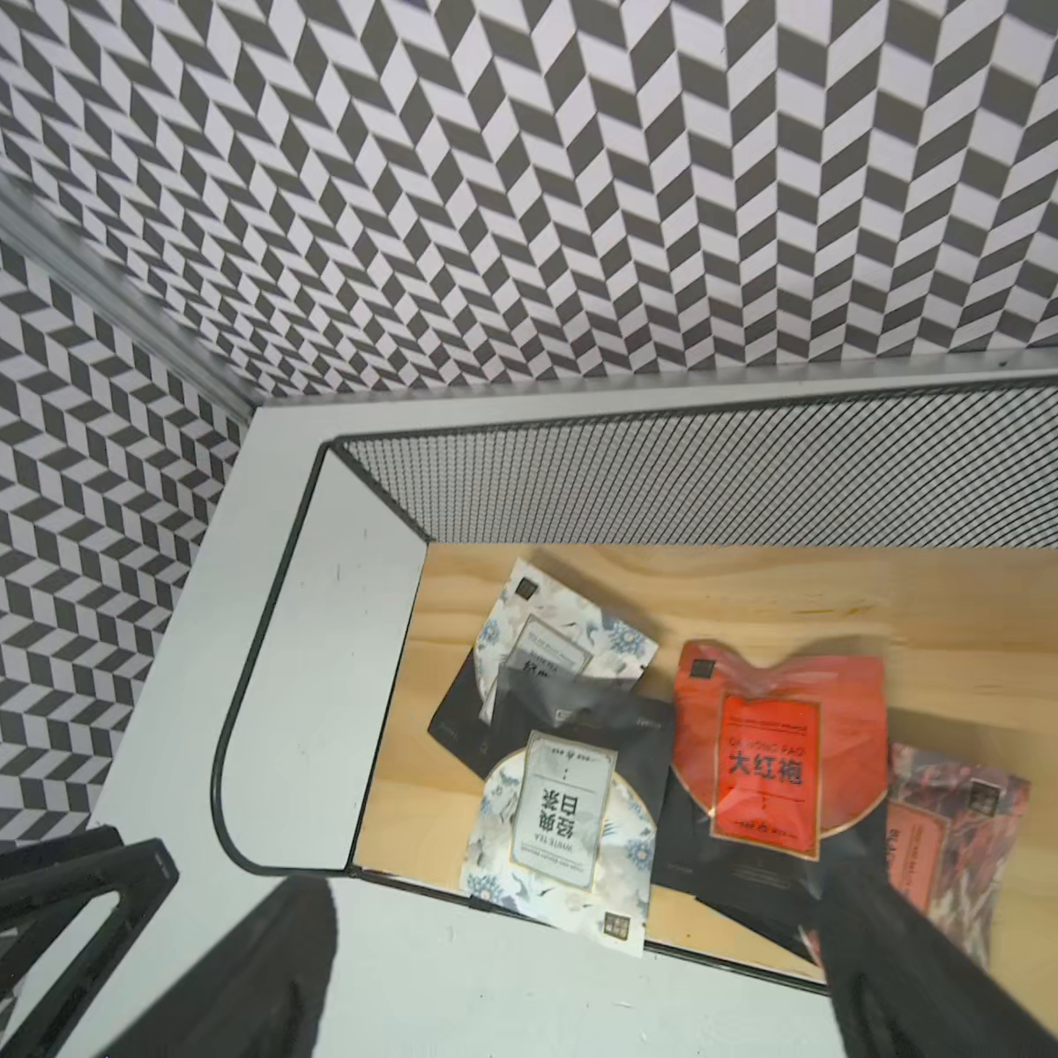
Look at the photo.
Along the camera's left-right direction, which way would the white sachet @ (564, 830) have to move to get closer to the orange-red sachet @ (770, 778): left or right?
right
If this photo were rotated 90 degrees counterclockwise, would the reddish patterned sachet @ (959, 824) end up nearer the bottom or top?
top
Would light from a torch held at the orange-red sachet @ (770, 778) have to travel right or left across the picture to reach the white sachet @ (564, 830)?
left
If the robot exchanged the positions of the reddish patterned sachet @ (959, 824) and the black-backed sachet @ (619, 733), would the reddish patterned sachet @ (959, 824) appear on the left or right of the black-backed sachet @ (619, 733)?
left
